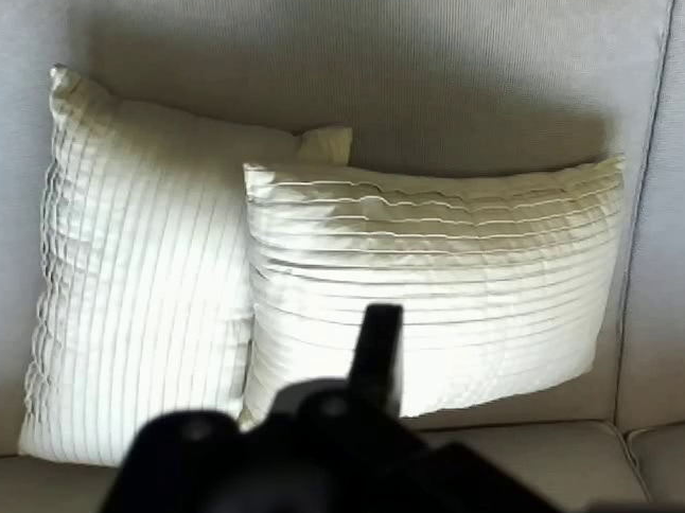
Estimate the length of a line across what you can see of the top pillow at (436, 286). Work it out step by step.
True size ≈ 23.2 cm
Opposite edges: (434, 177), (439, 411)
Size in pixels = √((439 - 434)² + (411 - 177)²) = 234 px
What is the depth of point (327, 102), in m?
0.783
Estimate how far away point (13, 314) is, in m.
0.821
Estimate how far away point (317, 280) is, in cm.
63.8
